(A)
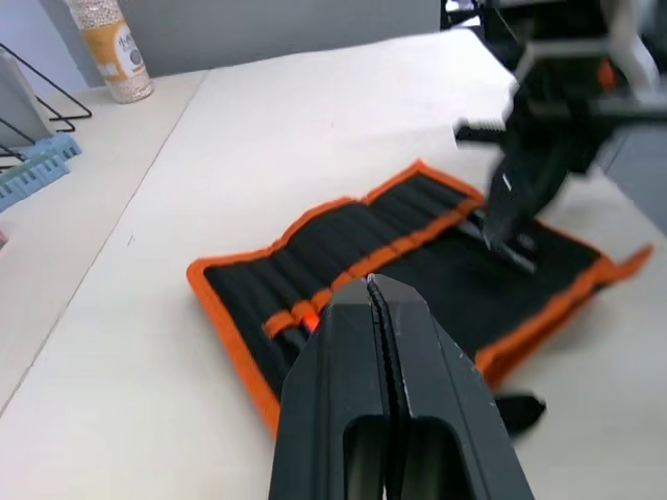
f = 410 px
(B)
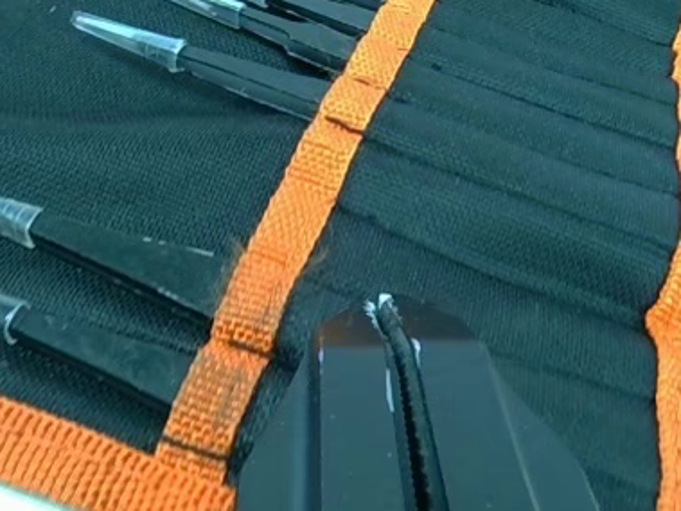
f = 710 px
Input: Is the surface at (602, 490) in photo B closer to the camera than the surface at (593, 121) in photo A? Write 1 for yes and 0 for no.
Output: 1
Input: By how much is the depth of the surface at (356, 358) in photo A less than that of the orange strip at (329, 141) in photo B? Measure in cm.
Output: 5.4 cm
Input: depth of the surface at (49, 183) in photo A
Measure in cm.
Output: approximately 41.4 cm
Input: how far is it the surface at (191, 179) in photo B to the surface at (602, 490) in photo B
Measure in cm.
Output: approximately 8.0 cm
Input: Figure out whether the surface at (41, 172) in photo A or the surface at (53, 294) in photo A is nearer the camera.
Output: the surface at (53, 294) in photo A
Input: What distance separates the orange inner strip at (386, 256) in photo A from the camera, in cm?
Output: approximately 24.7 cm
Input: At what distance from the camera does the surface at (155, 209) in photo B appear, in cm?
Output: approximately 11.9 cm
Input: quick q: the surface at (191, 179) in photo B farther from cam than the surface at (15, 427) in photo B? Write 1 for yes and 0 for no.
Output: 1
